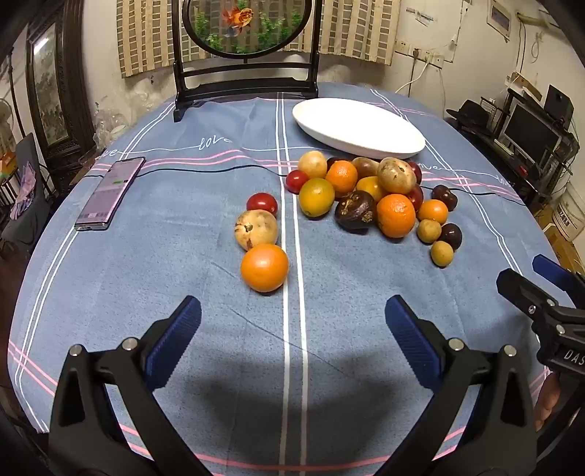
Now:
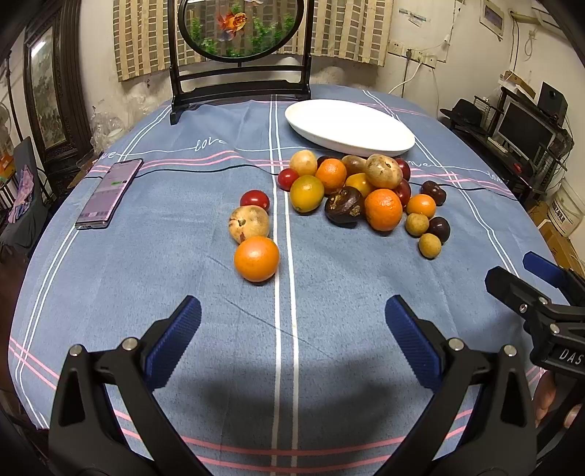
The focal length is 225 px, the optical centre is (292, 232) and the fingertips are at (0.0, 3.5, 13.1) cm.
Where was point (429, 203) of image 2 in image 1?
[441, 208]
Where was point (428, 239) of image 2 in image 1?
[441, 247]
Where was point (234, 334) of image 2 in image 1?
[240, 347]
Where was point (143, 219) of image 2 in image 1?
[144, 221]
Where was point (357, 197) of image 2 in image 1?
[370, 202]
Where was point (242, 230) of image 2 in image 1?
[249, 237]
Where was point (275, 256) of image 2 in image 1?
[284, 265]
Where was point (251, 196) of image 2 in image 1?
[258, 199]
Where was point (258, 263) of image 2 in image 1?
[267, 273]
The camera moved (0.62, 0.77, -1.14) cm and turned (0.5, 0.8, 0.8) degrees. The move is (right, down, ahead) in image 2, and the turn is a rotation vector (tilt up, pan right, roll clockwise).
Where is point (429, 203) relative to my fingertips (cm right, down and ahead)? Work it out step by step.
In image 1: (441, 208)
Lens distortion: too large to triangulate
Depth by eye ≈ 23.8 cm
Right of the camera ≈ 16.8 cm
Down from the camera ≈ -3.6 cm
Offset = (right, down, depth) − fingertips = (16.8, -3.6, 23.8) − (0.0, 3.5, 13.1) = (16.8, -7.1, 10.7) cm
Between the fingers? no
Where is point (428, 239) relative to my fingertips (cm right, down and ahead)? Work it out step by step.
In image 1: (441, 247)
Lens distortion: too large to triangulate
Depth by eye ≈ 21.1 cm
Right of the camera ≈ 14.7 cm
Down from the camera ≈ 0.7 cm
Offset = (right, down, depth) − fingertips = (14.7, 0.7, 21.1) − (0.0, 3.5, 13.1) = (14.7, -2.8, 8.0) cm
Between the fingers? no
